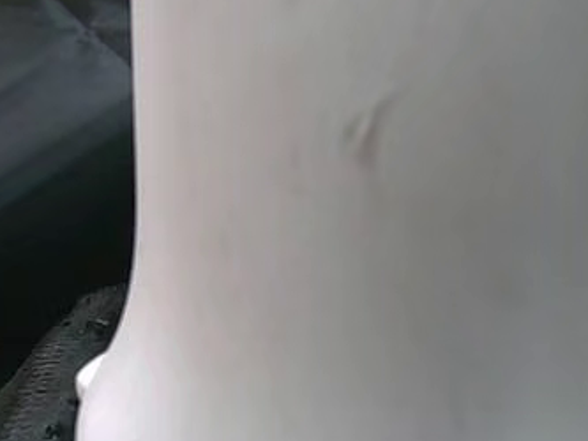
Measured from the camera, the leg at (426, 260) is 0.055 m away.
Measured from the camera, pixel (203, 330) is 0.062 m away.
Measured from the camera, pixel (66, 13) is 0.301 m away.
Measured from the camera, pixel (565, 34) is 0.052 m away.
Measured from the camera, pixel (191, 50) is 0.061 m away.
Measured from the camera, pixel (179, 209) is 0.064 m away.
